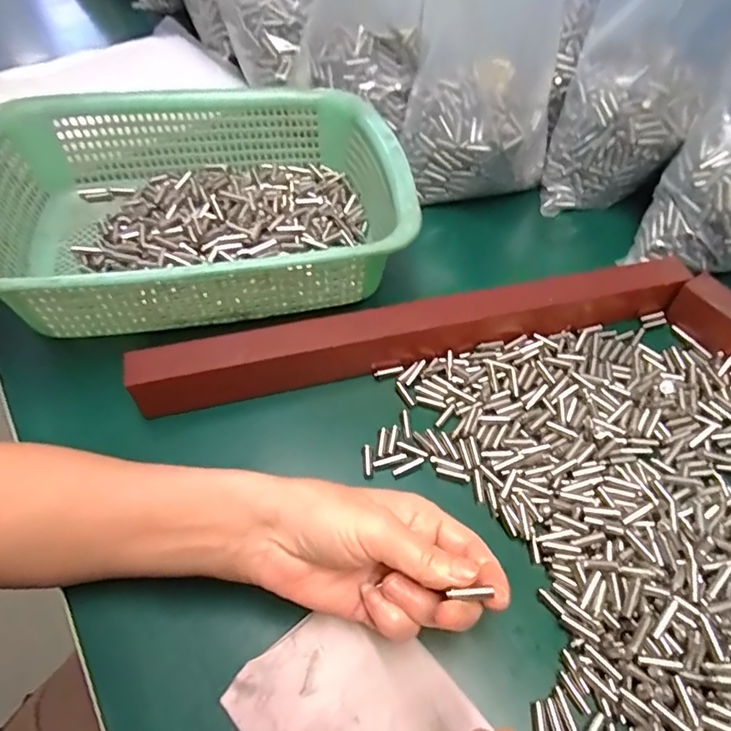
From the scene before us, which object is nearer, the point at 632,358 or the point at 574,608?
the point at 574,608

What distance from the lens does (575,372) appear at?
359mm

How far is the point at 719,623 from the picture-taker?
239mm

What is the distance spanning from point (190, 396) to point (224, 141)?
255 mm

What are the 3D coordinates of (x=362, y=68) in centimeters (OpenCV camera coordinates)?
(0.0, -25.9, 47.3)

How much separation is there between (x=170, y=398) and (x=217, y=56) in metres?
0.492

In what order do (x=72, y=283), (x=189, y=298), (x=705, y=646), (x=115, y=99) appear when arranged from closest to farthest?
(x=705, y=646)
(x=72, y=283)
(x=189, y=298)
(x=115, y=99)

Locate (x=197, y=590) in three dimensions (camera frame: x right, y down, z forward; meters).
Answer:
(-0.088, 0.120, 0.278)

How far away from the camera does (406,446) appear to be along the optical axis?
0.327m

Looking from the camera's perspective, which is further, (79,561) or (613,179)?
(613,179)

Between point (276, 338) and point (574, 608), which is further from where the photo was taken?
point (276, 338)

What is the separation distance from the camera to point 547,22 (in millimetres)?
457

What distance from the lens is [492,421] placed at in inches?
13.20

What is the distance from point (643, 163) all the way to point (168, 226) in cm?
39.0

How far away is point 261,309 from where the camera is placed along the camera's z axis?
1.245ft

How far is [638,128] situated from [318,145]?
0.900ft

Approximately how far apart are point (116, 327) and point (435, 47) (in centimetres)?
34.0

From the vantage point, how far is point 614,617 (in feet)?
0.838

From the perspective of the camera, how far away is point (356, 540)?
22.7 centimetres

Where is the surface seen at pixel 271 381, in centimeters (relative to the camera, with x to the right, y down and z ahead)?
(-6.1, 1.2, 35.1)

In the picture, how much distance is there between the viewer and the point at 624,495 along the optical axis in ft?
0.964

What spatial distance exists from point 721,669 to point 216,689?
0.246 meters

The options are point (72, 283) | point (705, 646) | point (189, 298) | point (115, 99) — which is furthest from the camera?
point (115, 99)
